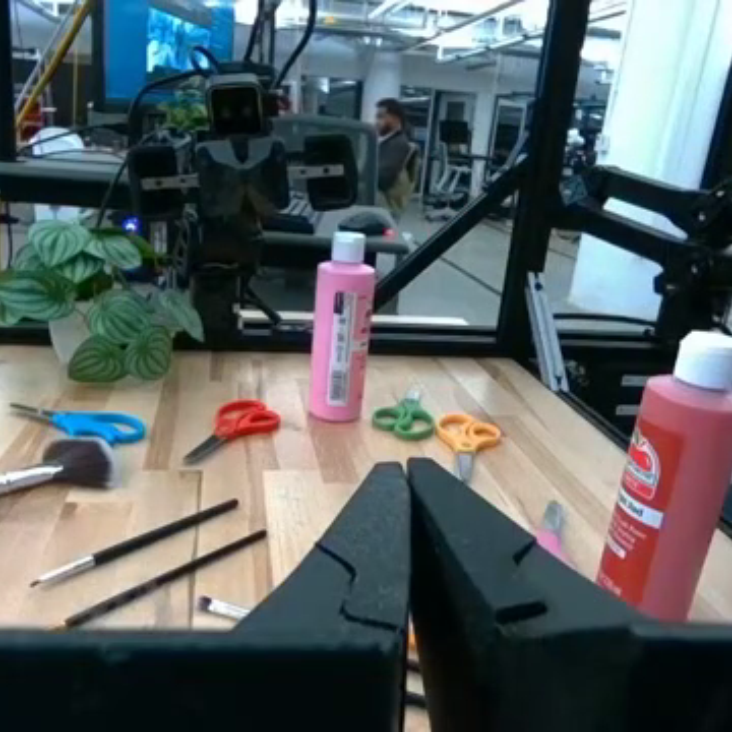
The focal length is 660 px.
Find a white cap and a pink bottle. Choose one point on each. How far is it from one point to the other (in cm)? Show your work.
White cap: at (706, 367), depth ≈ 31.5 cm
Pink bottle: at (692, 419), depth ≈ 31.3 cm
Offset across the image ≈ 2.6 cm
Depth offset = 31.5 - 31.3 = 0.2 cm
Distance = √(offset across the image² + depth offset²) = √(2.6² + 0.2²) = 2.6 cm
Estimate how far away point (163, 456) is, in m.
0.51
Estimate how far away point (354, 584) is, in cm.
6.5
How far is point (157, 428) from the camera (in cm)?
55.2
